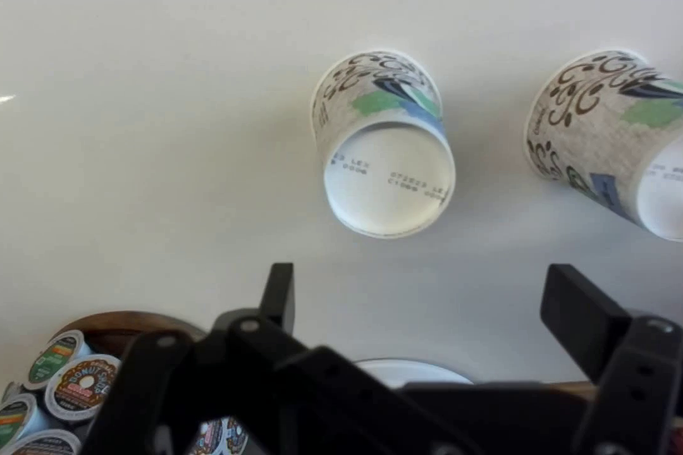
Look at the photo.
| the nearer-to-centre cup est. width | 0.057 metres |
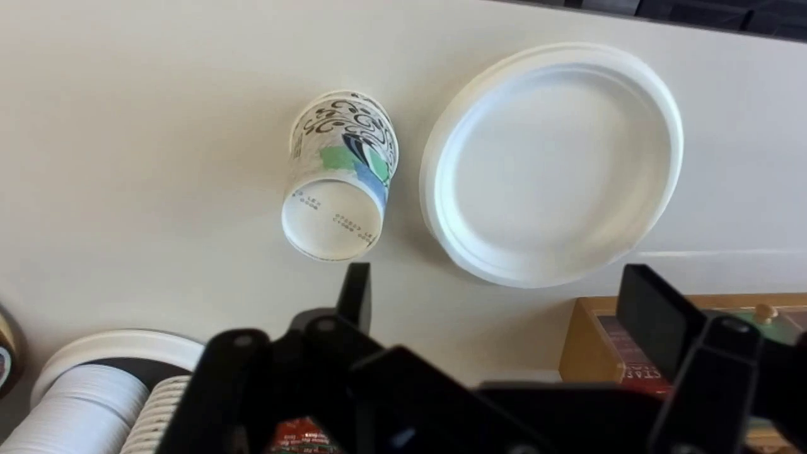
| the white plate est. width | 0.225 metres |
